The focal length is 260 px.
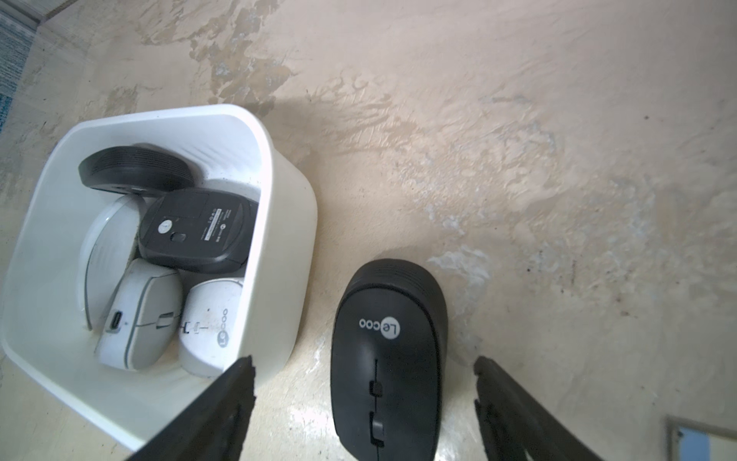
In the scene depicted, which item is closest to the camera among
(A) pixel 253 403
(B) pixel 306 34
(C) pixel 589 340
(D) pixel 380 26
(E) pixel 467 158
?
(A) pixel 253 403

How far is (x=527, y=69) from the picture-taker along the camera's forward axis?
0.505 ft

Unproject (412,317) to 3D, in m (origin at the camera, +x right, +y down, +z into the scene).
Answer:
(0.023, 0.039, 0.123)

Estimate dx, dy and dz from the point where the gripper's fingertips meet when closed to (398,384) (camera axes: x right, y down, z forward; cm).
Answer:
(1.5, 1.7, 2.5)

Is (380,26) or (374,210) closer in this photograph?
(374,210)

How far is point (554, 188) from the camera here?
0.450 ft

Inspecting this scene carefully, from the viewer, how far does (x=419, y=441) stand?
119 mm

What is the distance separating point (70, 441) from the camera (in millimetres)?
241

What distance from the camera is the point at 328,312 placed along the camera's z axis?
0.561 feet

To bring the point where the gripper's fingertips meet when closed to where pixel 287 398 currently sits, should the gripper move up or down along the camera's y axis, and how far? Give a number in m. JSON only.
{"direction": "down", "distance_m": 0.054}

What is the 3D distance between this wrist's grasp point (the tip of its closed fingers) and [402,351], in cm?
3.1

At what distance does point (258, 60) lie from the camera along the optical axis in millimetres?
247

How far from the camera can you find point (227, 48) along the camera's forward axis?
0.882ft

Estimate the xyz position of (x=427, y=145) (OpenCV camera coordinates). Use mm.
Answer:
(41, -50, 168)

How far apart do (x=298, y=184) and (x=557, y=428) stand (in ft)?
0.47

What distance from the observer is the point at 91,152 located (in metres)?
0.22

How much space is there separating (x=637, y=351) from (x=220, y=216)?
24.2cm

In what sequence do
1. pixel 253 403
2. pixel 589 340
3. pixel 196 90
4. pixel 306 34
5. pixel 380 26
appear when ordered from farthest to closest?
pixel 196 90 > pixel 306 34 > pixel 380 26 > pixel 589 340 > pixel 253 403

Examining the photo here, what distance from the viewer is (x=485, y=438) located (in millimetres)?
89

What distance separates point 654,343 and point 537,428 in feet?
0.32

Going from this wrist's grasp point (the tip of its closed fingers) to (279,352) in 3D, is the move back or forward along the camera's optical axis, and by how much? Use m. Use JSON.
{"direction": "forward", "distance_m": 0.052}

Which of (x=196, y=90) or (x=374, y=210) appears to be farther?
(x=196, y=90)

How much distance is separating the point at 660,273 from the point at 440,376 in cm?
10.8

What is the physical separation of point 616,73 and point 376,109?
0.442 ft

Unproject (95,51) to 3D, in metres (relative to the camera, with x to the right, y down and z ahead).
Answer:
(-0.411, -0.252, 0.394)

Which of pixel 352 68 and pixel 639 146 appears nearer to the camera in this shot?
pixel 639 146

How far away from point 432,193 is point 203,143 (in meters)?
0.17
